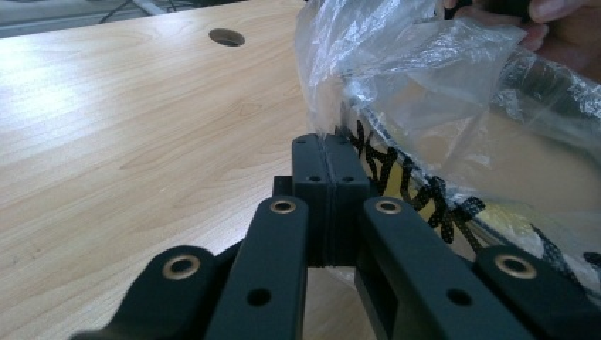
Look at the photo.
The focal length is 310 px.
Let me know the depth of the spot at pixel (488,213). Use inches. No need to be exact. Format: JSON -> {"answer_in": 3}
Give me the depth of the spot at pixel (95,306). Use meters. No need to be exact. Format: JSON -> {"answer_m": 0.17}
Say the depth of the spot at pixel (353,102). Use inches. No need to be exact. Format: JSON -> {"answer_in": 5}
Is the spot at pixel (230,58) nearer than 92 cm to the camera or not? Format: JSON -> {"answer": true}
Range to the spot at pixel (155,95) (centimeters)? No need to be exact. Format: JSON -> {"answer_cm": 31}
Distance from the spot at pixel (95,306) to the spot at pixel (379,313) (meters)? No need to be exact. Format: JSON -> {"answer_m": 0.18}
